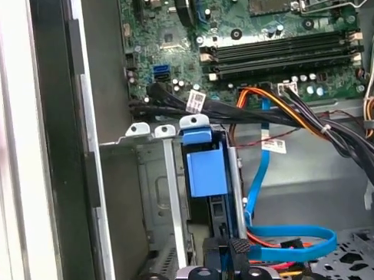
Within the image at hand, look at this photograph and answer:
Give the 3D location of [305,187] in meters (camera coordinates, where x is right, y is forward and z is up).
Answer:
(0.130, 0.325, -0.052)

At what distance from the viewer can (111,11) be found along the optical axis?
0.304 meters

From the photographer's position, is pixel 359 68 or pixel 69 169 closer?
pixel 69 169

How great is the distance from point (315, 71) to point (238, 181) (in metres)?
0.178

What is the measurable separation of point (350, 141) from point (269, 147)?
6.6 cm

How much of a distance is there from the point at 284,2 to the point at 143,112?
0.185 m

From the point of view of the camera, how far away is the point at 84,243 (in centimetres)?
17.1

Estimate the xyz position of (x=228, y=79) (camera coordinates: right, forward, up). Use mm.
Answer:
(43, 312, 63)

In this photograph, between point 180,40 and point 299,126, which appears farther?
point 180,40

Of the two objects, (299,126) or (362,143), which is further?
(299,126)

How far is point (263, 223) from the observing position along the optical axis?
1.089 ft

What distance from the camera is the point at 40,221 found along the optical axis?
36.2 cm

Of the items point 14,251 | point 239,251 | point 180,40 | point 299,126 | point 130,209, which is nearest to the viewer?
point 239,251

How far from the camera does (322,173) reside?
1.059ft

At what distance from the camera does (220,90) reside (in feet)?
1.037

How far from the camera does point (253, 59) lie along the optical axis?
1.010ft

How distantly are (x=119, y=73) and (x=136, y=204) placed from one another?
0.133m

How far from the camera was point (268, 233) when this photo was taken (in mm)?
219

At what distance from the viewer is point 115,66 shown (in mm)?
292

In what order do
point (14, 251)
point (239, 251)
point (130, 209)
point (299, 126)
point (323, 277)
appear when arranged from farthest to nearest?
point (14, 251)
point (130, 209)
point (299, 126)
point (239, 251)
point (323, 277)

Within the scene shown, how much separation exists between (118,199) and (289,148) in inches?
7.34

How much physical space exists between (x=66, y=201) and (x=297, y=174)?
242 millimetres

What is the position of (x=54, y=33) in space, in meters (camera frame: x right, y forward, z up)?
(-0.074, 0.172, 0.059)
